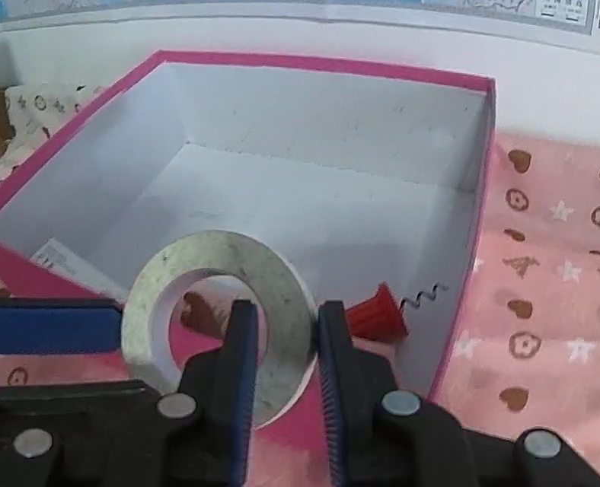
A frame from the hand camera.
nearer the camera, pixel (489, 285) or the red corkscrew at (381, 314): The red corkscrew at (381, 314)
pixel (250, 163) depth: 0.422 m
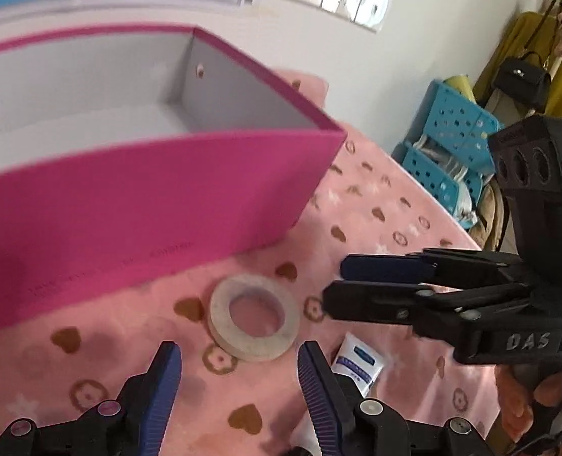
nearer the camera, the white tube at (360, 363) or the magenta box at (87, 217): The magenta box
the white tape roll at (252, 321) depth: 0.189 m
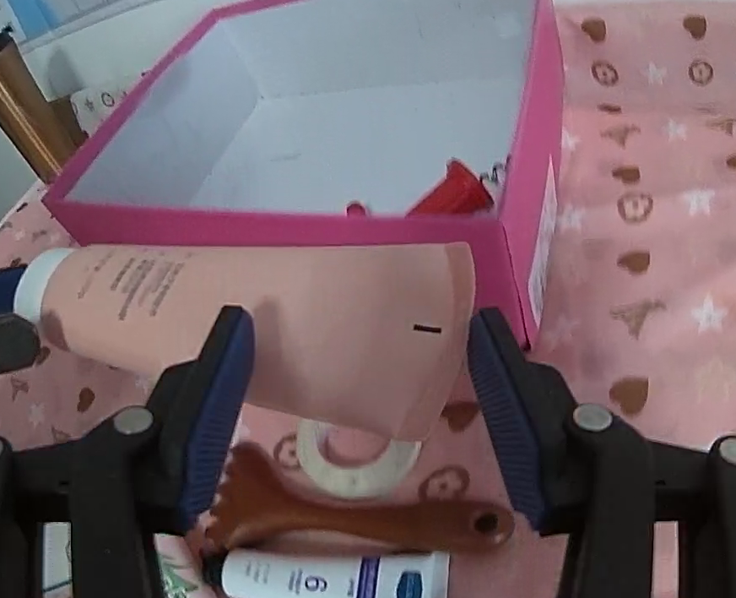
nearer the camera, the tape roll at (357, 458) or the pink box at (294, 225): The pink box
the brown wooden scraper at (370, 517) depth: 0.215 m
